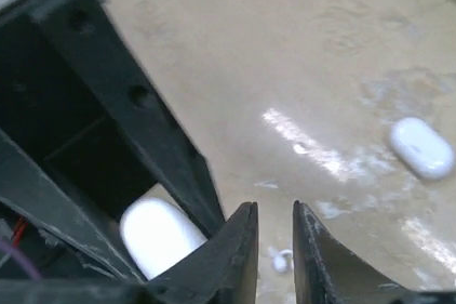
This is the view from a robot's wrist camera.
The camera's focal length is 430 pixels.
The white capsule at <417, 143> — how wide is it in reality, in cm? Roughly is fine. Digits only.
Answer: 4
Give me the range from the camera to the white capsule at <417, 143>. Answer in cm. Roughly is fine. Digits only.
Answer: 39
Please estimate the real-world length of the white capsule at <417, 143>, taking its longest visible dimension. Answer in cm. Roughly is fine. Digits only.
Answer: 7
